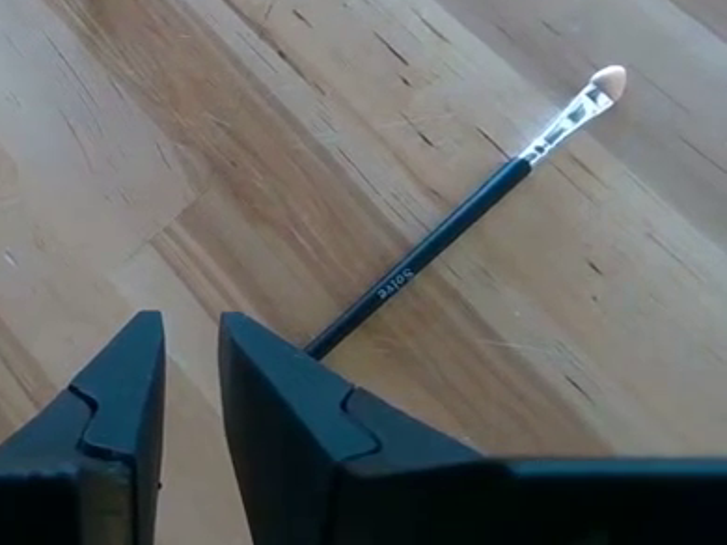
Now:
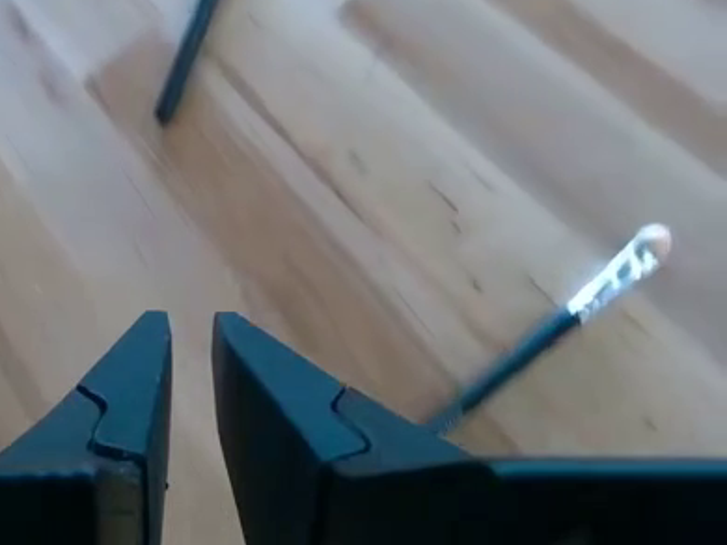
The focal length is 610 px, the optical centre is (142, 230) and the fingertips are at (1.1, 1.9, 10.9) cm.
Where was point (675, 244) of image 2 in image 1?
[631, 82]
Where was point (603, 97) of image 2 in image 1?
out of view
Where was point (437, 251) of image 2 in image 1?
[383, 106]
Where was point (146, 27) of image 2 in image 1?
out of view
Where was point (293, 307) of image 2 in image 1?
[236, 174]
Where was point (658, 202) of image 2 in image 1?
[616, 40]
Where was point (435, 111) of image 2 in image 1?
out of view
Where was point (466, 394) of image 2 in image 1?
[415, 254]
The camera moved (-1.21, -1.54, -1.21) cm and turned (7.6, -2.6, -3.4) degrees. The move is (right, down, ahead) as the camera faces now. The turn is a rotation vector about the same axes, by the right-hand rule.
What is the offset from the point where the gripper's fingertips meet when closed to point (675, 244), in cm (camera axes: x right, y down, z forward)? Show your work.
Same point in image 1: (631, 82)
Lens distortion: small
Without the rotation = (631, 82) rotated by (-7.6, 2.6, 3.4) degrees = (673, 192)
Disparity in y = 192 − 244 = -52 px
Pixels from centre = 192 − 230 = -38 px
Depth = (focal length × move down − pixels from centre × move ahead) ÷ disparity = (610 × (-1.54) − (-38) × (-1.21)) ÷ (-52) = (-939.4 − 45.98) ÷ (-52) = -985.38 ÷ (-52) = 18.9 cm
Right of the camera ≈ 16.7 cm
Down from the camera ≈ 0.4 cm
Offset = (right, down, depth) − fingertips = (16.7, 0.4, 18.9) − (1.1, 1.9, 10.9) = (15.6, -1.5, 8.0) cm
Would closing now pinch that exact spot? no
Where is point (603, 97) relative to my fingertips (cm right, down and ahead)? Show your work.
Same point in image 1: out of view, so can't triangulate
Estimated depth ≈ 20.0 cm
Right of the camera ≈ 15.3 cm
Down from the camera ≈ -4.4 cm
Offset = (right, down, depth) − fingertips = (15.3, -4.4, 20.0) − (1.1, 1.9, 10.9) = (14.2, -6.3, 9.1) cm
Would closing now pinch that exact spot? no
